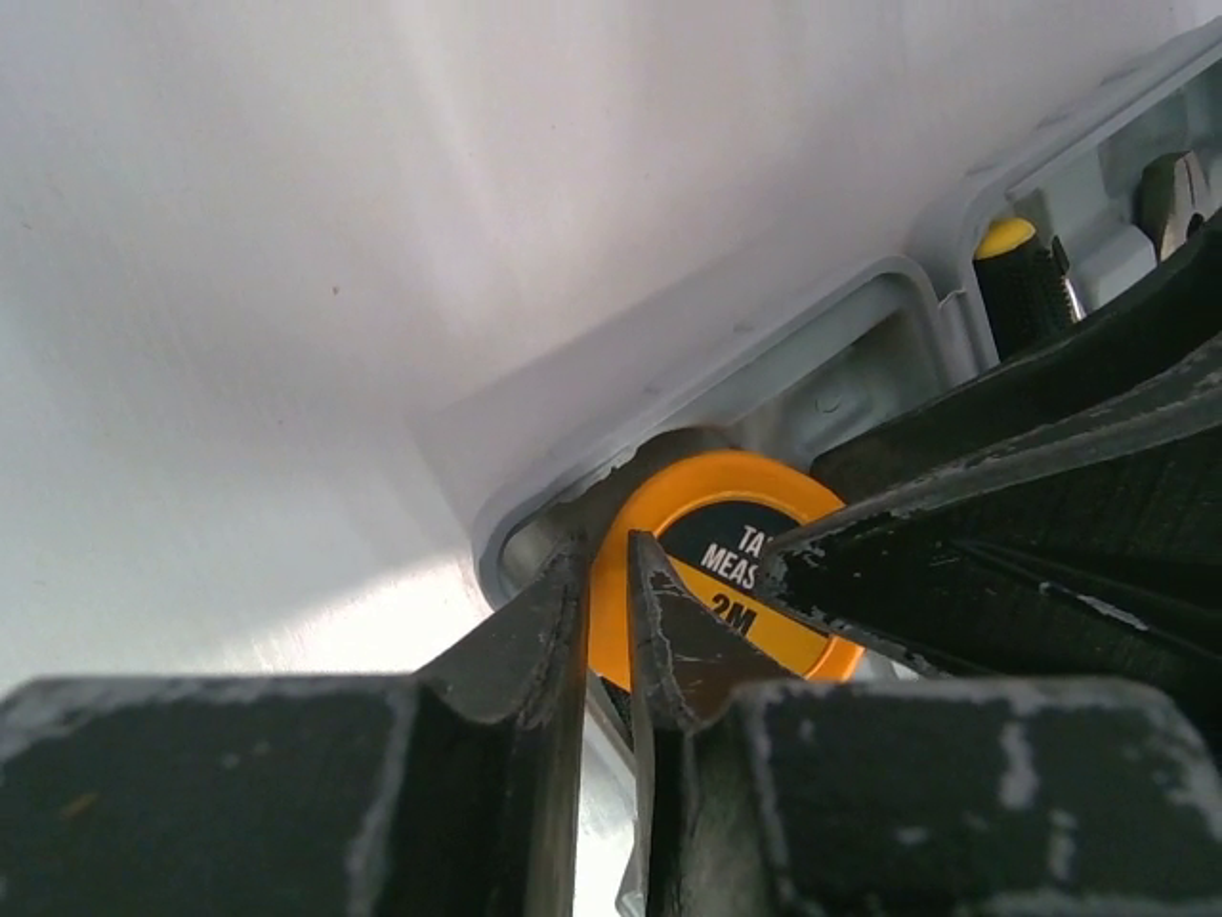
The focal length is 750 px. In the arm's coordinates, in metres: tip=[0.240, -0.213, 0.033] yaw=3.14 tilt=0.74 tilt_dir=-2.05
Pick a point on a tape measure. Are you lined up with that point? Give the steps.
Tape measure: at (718, 505)
Spot straight below the gripper: (601, 548)
Error right in the image ≈ 0.024 m
Error up in the image ≈ 0.007 m
Image right, in the arm's axes = (cos(yaw), sin(yaw)) = (cos(3.14), sin(3.14)) = (-1.000, 0.002)
Image up, in the arm's axes = (-sin(yaw), cos(yaw)) = (-0.002, -1.000)
Move = error right · image right + error up · image up = 0.024 · (-1.000, 0.002) + 0.007 · (-0.002, -1.000) = (-0.024, -0.007) m
Target = tip + move = (0.240, -0.213) + (-0.024, -0.007) = (0.216, -0.220) m
Distance to move = √((-0.024)² + (-0.007)²) = 0.025 m
Lined up (within 0.02 m)? 0.025 ≥ 0.02, so no
